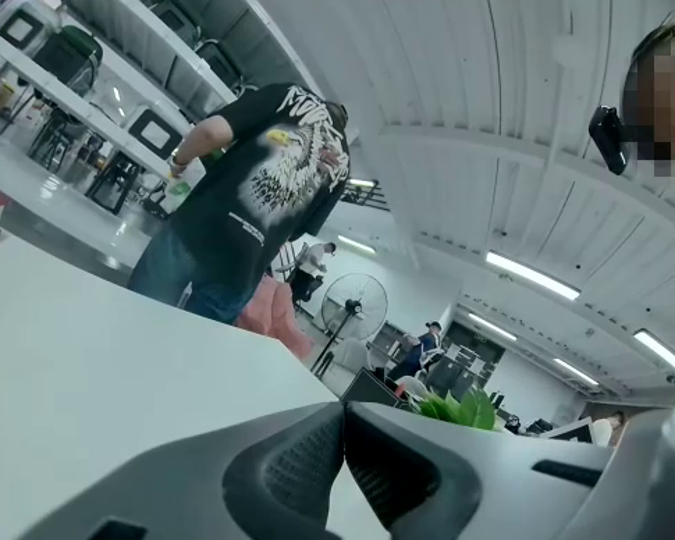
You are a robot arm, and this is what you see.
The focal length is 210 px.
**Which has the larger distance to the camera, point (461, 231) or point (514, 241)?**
point (461, 231)

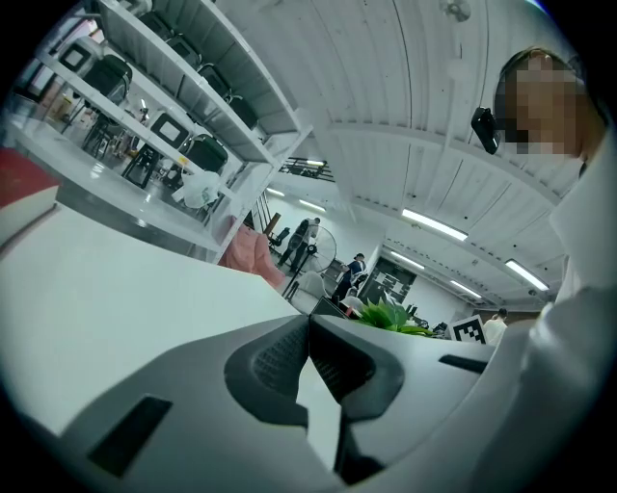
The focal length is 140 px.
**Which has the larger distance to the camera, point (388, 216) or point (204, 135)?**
point (388, 216)

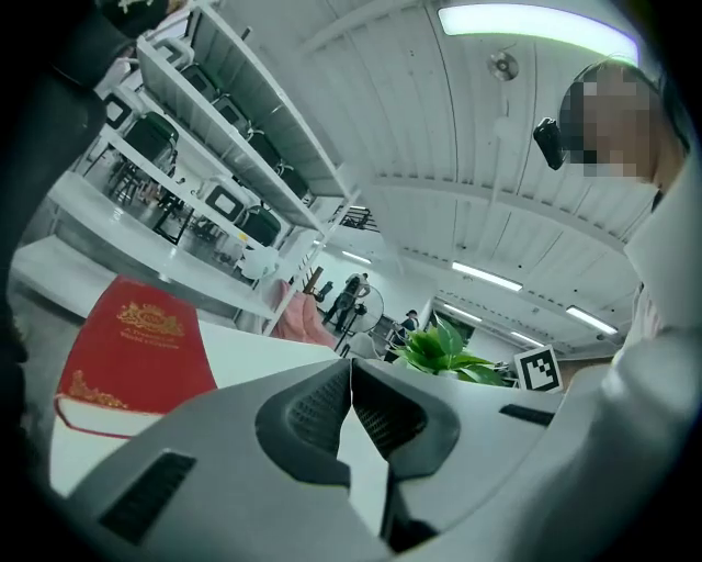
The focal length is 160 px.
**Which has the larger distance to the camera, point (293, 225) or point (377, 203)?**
point (377, 203)

